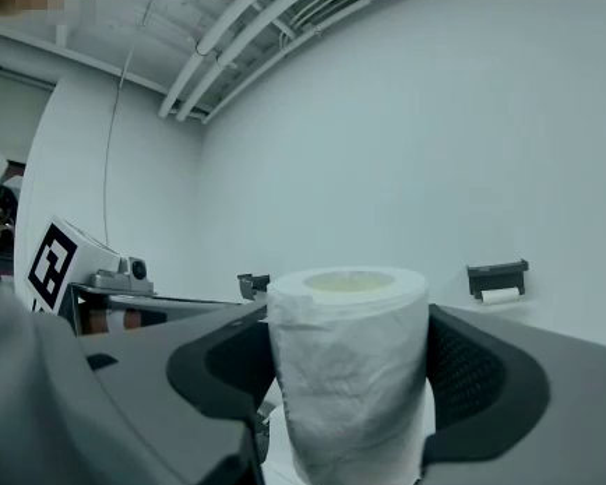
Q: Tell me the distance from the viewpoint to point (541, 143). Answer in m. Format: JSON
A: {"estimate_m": 0.348}
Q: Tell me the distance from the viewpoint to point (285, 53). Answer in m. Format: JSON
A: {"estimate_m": 1.155}
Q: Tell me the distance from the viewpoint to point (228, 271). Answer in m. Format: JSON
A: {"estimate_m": 1.600}
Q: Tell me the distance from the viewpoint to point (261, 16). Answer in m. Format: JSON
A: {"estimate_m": 0.875}
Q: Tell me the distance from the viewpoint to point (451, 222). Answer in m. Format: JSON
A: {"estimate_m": 0.591}
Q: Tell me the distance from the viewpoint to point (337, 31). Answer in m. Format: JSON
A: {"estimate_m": 0.930}
